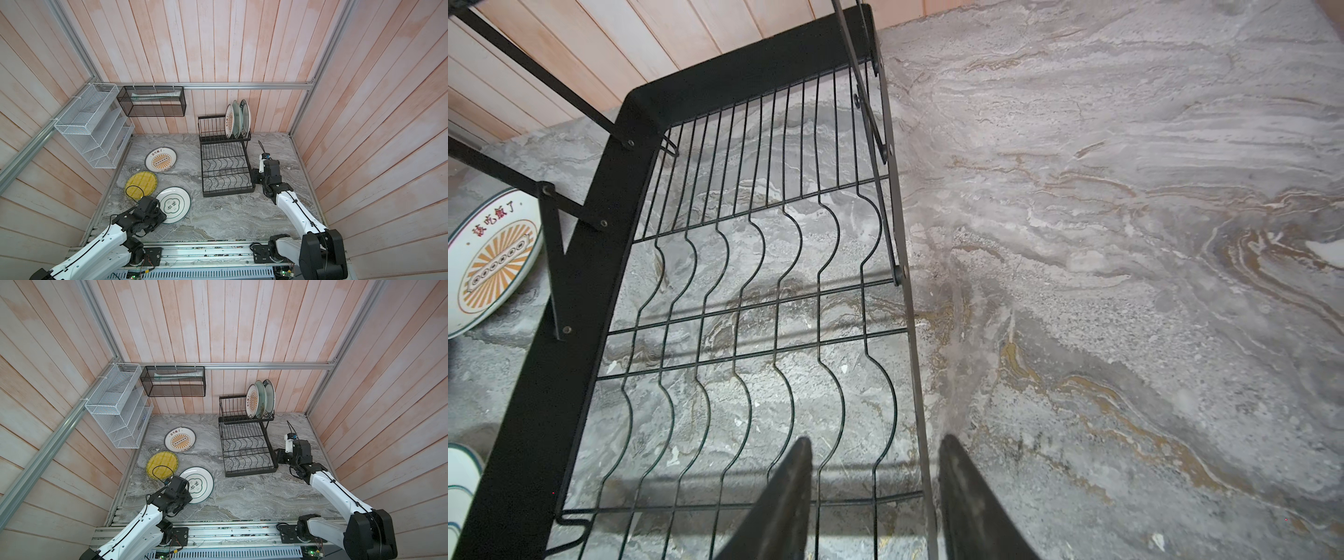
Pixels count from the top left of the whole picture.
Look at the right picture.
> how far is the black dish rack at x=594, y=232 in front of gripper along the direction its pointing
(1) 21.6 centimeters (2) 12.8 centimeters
1
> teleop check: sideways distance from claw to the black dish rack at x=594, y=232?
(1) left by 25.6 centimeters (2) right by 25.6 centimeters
1
